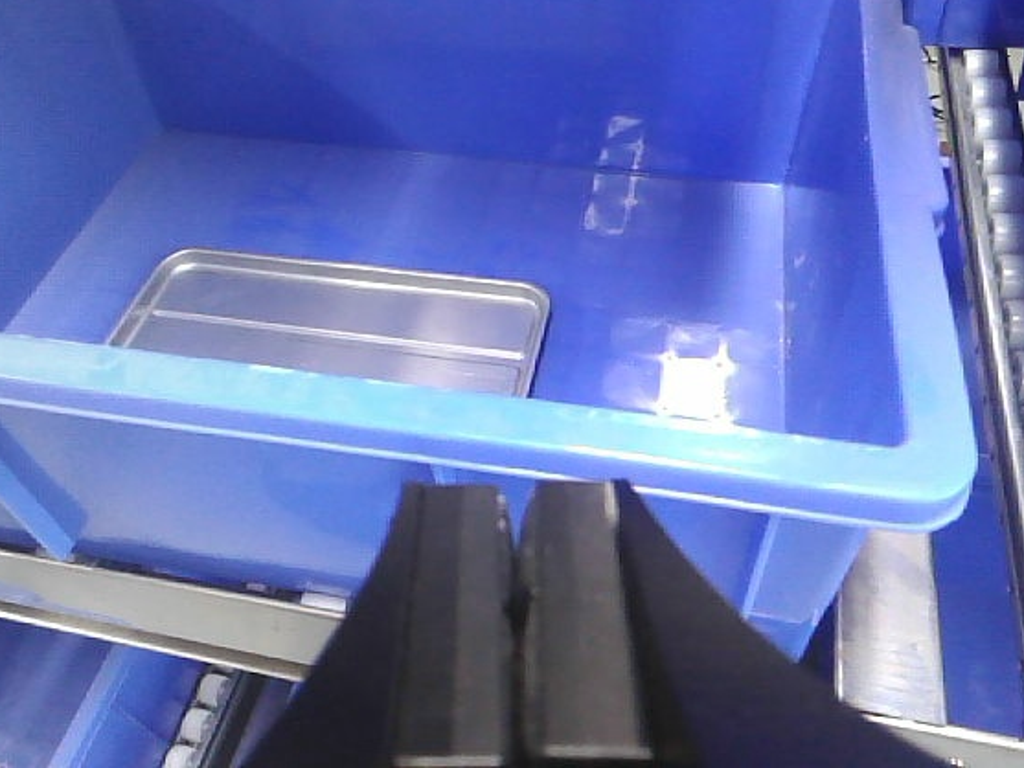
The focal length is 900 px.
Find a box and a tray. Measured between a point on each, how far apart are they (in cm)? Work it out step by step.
Box: at (467, 417), depth ≈ 25.4 cm
Tray: at (337, 324), depth ≈ 50.7 cm
Offset across the image ≈ 8.5 cm
Depth offset = 50.7 - 25.4 = 25.3 cm
Distance = √(offset across the image² + depth offset²) = √(8.5² + 25.3²) = 26.7 cm
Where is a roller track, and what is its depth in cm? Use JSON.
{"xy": [1021, 348], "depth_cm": 48.0}
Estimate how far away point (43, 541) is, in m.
0.389
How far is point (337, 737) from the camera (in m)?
0.070
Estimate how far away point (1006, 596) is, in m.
0.384
